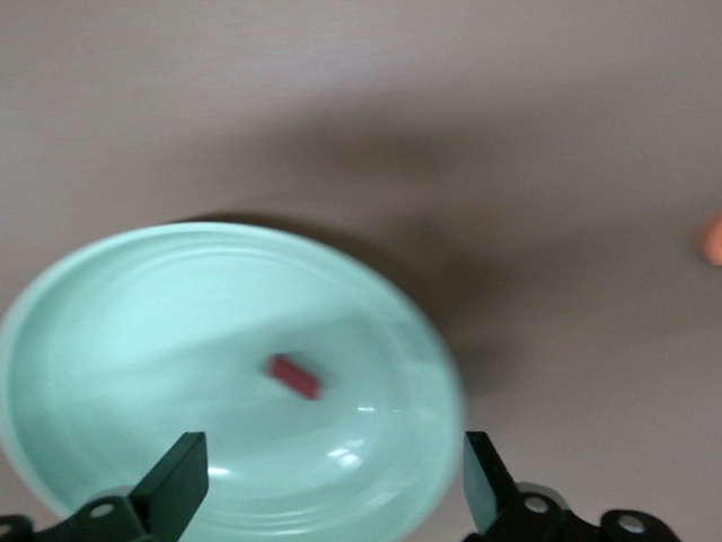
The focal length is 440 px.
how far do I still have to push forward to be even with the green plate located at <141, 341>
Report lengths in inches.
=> Looks like 1.1 in.
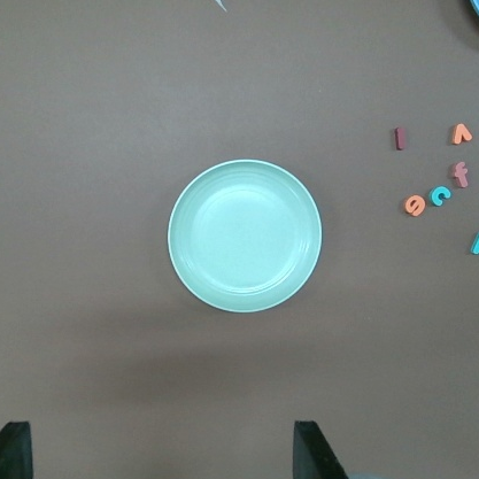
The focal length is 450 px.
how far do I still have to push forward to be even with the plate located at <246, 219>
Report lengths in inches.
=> Looks like 16.9 in.
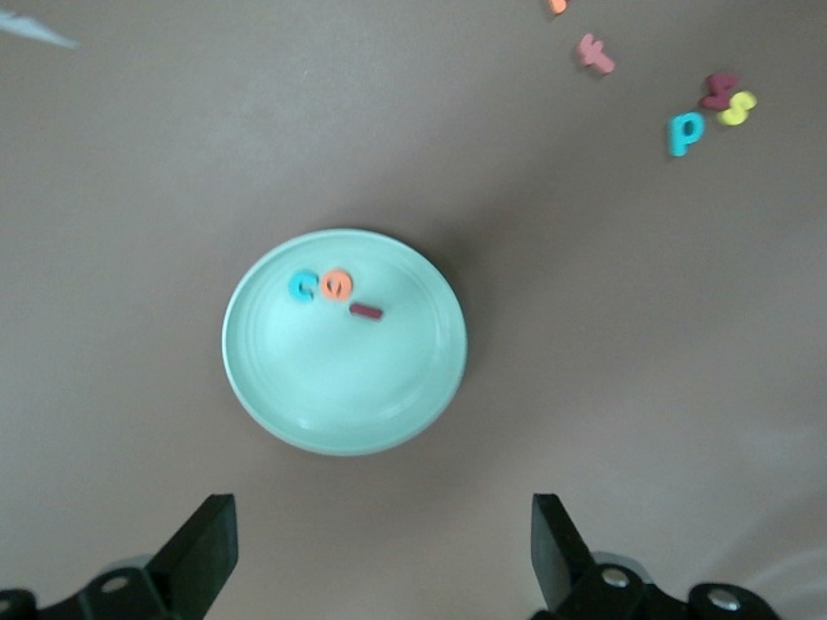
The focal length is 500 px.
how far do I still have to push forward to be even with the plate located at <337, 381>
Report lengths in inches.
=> Looks like 10.7 in.
